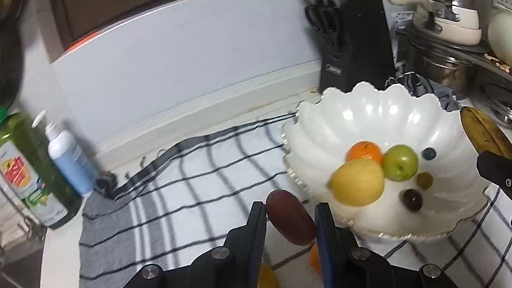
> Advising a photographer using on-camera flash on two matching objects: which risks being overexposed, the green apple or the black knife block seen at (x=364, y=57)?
the green apple
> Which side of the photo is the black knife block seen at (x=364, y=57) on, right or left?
right
